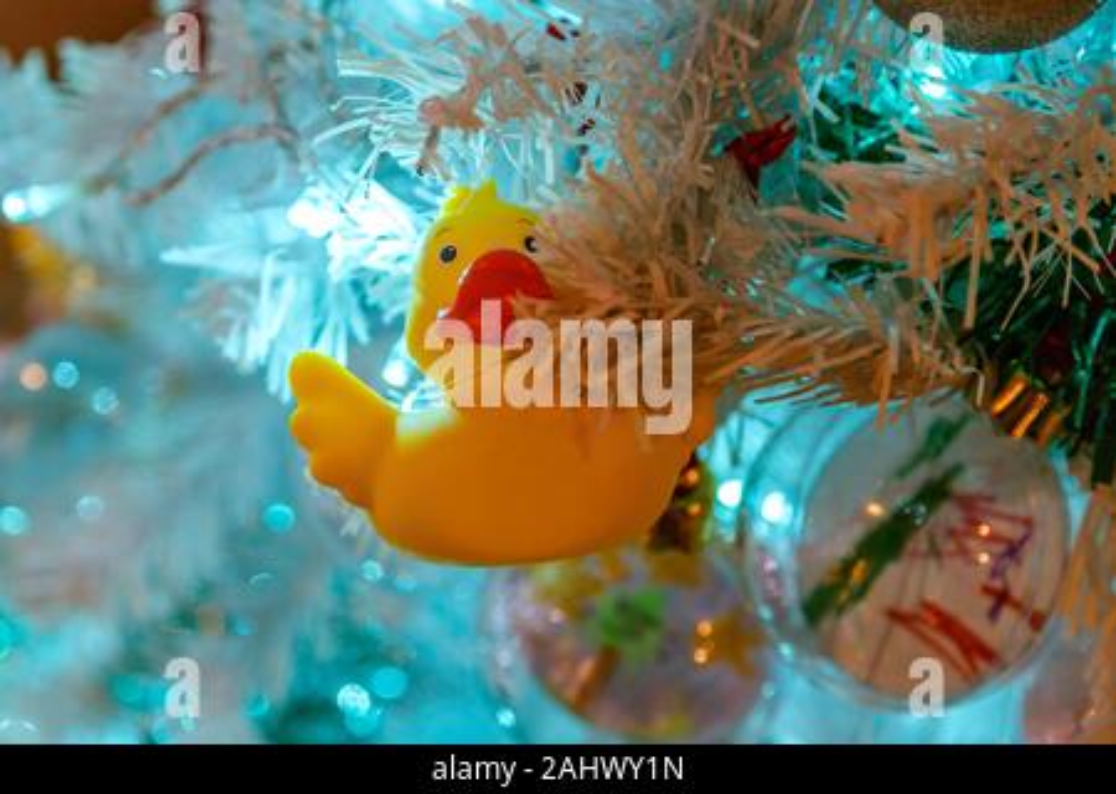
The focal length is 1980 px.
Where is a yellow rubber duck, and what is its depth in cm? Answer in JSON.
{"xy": [484, 447], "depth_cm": 37.3}
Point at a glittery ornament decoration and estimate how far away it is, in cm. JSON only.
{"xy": [906, 549], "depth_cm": 42.5}
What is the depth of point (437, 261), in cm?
38.4
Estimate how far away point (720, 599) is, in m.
0.470
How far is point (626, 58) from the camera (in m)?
0.359
